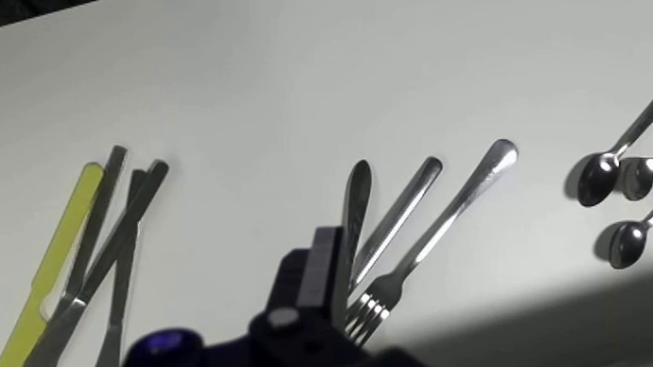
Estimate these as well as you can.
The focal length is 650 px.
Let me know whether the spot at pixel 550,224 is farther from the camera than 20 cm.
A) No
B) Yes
B
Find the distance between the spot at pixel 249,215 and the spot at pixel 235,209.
1.1 cm.
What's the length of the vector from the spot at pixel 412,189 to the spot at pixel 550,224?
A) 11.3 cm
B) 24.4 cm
A
